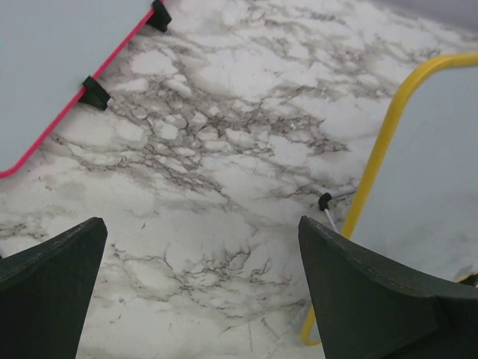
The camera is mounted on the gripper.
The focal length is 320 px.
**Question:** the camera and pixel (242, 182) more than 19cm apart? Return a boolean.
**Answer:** True

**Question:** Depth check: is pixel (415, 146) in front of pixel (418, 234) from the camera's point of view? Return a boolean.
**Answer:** True

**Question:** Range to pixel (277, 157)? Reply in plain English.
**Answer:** It's roughly 42.0cm from the lens.

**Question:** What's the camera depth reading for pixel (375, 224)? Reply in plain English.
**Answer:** 23.3cm from the camera.

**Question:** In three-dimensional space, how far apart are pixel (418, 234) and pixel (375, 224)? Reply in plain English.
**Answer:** It's about 7.0cm.

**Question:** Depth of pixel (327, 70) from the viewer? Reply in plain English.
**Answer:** Estimated at 51.1cm.

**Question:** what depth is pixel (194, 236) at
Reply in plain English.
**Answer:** I'd estimate 34.4cm.

